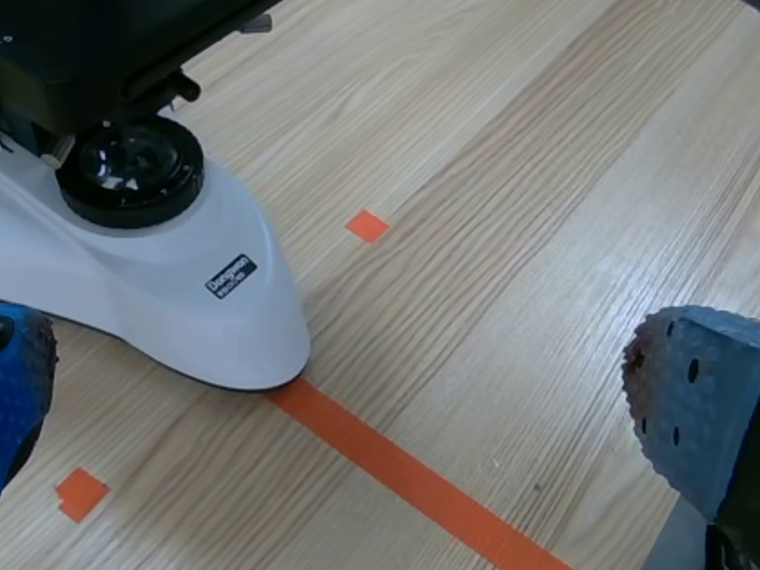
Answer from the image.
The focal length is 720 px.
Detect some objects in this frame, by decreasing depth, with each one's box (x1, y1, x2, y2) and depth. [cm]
small orange tape square: [346, 211, 388, 243]; 41.6 cm
small orange tape square: [56, 468, 109, 523]; 31.8 cm

